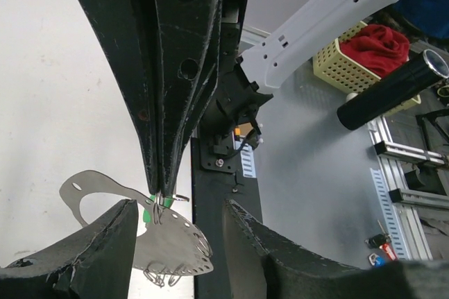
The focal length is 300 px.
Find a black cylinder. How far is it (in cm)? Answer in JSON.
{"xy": [424, 69], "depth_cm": 57.9}
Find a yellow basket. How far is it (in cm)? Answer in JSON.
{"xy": [336, 69], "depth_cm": 73.5}
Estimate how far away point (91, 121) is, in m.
0.480
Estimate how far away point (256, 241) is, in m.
0.091
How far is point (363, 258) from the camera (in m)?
0.594
